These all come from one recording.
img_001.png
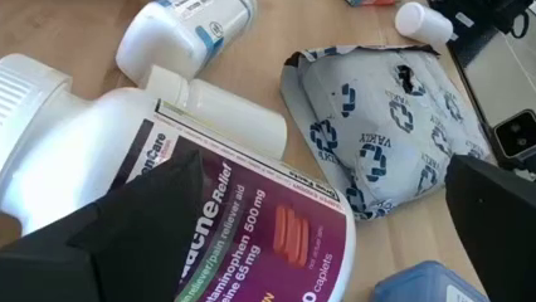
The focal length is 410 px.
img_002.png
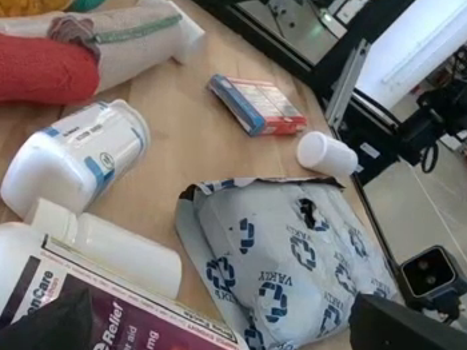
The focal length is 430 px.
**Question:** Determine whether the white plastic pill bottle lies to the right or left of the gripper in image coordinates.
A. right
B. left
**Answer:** B.

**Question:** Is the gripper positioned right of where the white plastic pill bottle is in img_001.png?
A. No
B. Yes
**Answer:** B.

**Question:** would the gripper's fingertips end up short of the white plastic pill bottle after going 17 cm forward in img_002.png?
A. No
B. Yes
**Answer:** A.

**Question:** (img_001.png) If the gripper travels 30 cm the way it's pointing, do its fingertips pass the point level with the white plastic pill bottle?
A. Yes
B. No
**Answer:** A.

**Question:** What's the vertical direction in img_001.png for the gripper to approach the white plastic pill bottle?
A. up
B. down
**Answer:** A.

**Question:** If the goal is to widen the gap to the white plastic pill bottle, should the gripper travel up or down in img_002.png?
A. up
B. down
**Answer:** B.

